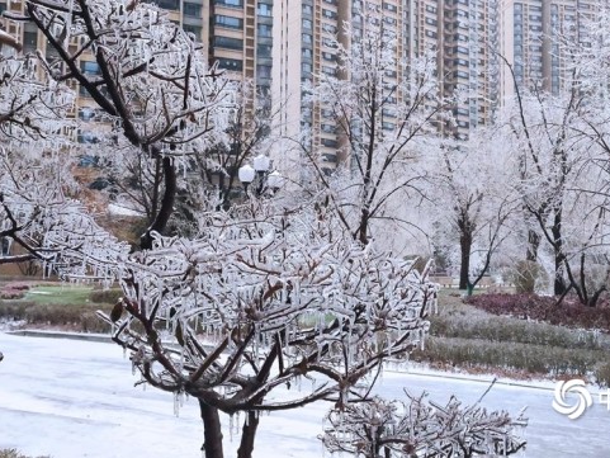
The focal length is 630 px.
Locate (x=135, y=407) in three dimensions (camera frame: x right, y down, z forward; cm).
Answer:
(-227, 239, 848)

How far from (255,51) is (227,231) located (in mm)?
53282

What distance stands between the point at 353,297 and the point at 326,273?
118mm

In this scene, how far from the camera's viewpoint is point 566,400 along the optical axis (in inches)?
347

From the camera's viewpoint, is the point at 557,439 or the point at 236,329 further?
the point at 557,439

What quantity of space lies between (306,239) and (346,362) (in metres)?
0.50

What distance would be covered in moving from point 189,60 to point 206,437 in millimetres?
1565

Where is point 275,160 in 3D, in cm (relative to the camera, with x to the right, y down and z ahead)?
(-127, -299, 2756)

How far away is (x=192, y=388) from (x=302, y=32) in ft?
212

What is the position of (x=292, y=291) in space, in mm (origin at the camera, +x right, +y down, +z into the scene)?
(-38, 187, 1892)

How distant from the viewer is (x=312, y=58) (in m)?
64.9

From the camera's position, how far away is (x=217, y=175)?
3398 centimetres

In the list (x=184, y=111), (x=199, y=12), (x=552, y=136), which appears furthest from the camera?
(x=199, y=12)

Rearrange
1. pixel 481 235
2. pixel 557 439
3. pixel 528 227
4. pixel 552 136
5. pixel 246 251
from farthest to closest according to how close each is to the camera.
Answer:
pixel 481 235, pixel 528 227, pixel 552 136, pixel 557 439, pixel 246 251

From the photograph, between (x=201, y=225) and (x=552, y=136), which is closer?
(x=201, y=225)

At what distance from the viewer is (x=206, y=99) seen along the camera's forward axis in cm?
282

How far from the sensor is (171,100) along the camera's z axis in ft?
10.0

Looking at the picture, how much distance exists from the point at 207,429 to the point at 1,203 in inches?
56.2

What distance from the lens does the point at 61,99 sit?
3.58m

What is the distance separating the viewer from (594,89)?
14.1 metres

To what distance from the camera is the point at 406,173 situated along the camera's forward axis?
23.1 m

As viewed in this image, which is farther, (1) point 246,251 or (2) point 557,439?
(2) point 557,439

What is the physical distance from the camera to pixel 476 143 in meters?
25.6
